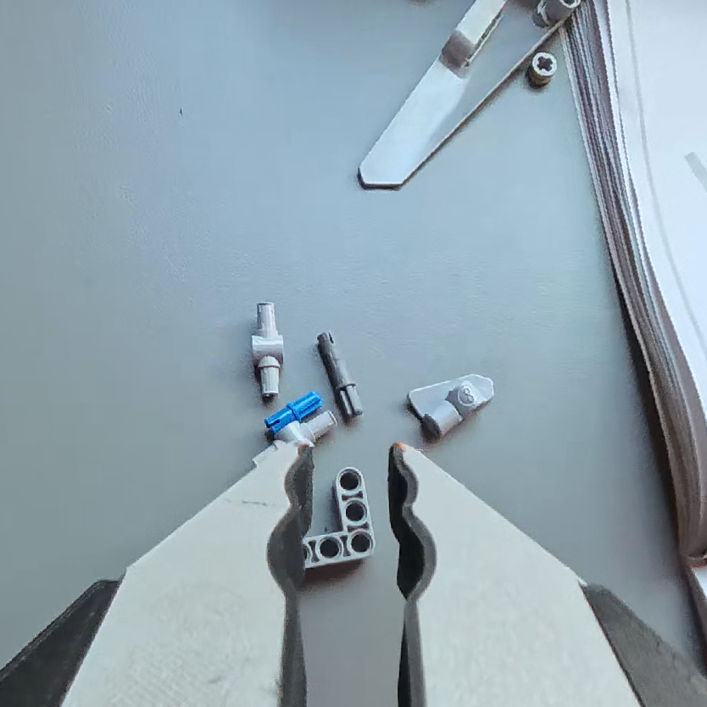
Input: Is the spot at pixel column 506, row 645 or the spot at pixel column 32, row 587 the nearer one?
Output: spot at pixel column 506, row 645
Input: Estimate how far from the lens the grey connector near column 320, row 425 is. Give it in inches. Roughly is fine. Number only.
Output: 7
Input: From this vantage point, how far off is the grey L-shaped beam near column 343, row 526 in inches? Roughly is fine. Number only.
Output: 7
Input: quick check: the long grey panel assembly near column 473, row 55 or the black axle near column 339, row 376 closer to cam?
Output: black axle
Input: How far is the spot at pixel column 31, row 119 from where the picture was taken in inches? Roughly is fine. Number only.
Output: 8
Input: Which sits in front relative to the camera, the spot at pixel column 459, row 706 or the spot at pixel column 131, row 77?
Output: spot at pixel column 459, row 706
